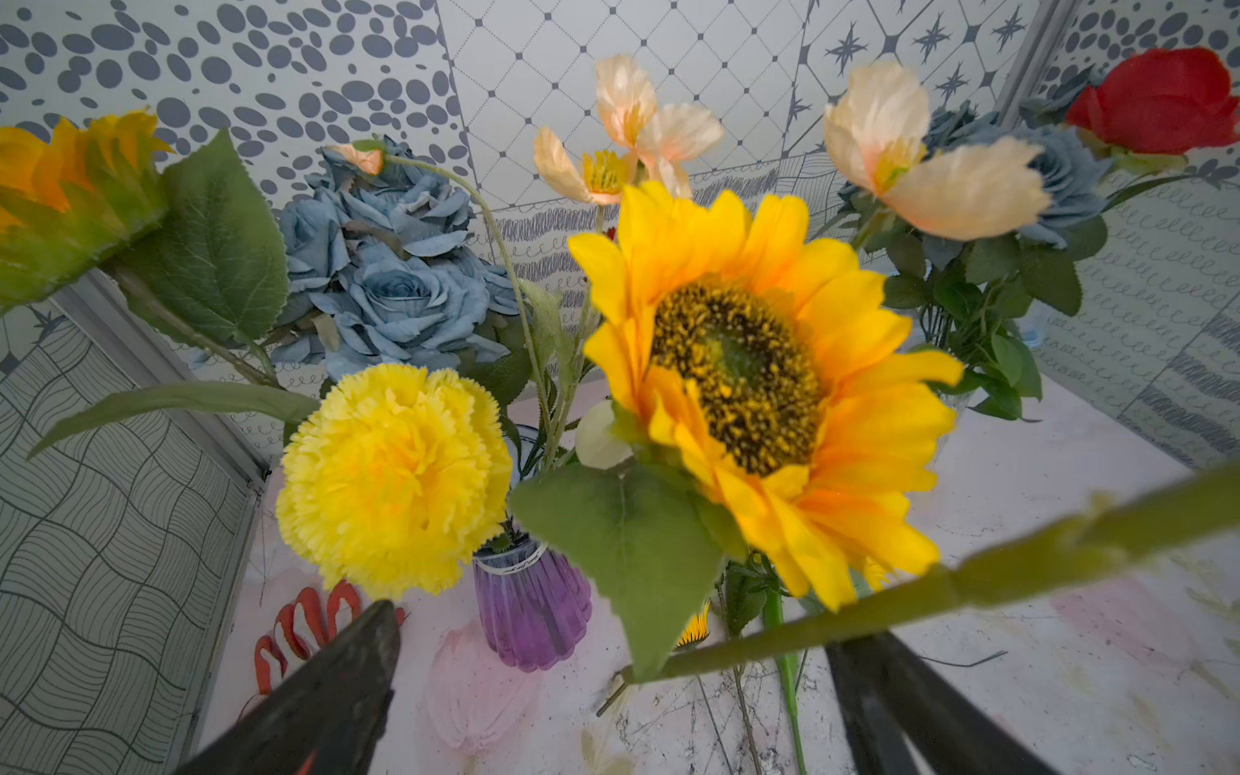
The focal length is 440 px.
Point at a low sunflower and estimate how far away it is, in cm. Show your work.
Pixel: (712, 391)
Edges: (622, 204), (907, 509)
Span in the image = √((907 − 622)² + (509 − 204)²) = 417 px
Actual span ≈ 8.7 cm
Distance from the camera = focal length × actual span ÷ span in the image = 440 × 8.7 ÷ 417 = 9.2 cm
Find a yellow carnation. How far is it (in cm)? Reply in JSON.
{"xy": [398, 464], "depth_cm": 14.8}
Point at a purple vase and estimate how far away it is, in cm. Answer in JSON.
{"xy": [536, 609], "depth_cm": 34.7}
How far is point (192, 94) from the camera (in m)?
0.382
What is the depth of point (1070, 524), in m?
0.055
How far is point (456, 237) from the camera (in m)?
0.240
